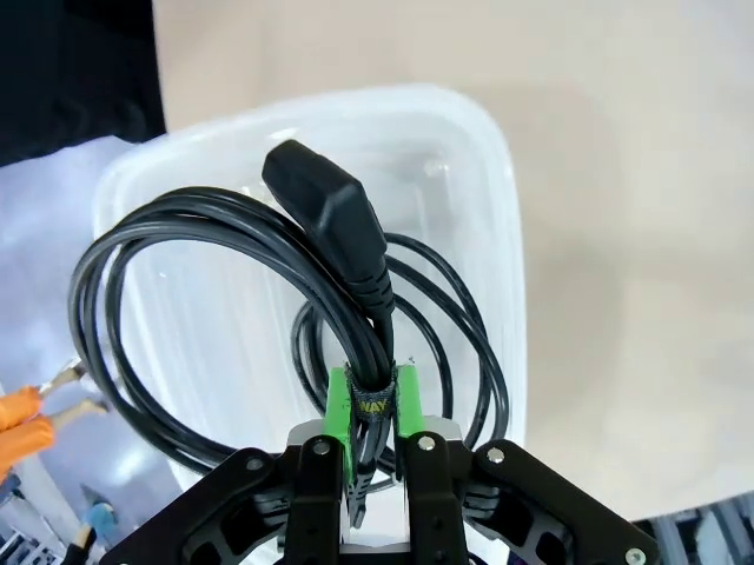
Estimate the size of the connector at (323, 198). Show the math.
Physical size ~ 5.1 cm
Edges: (281, 144), (390, 284)
Size in pixels = sqrt((390 - 281)**2 + (284 - 144)**2) = 177 px
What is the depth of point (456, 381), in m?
0.300
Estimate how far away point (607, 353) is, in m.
0.280
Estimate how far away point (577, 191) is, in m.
0.248
